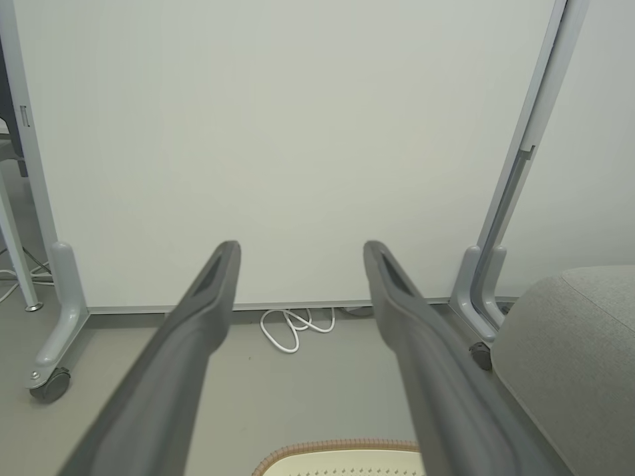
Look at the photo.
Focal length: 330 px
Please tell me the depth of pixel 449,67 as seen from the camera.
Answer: 636 mm.
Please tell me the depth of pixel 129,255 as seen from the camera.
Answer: 700 mm.
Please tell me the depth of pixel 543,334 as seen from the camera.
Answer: 536 mm.
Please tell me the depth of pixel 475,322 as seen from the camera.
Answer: 857 mm.
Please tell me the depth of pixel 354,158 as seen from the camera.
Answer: 687 mm.
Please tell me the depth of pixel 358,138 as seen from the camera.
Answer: 670 mm.
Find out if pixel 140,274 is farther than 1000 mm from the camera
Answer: No.
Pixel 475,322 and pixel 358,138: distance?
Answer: 568 mm.
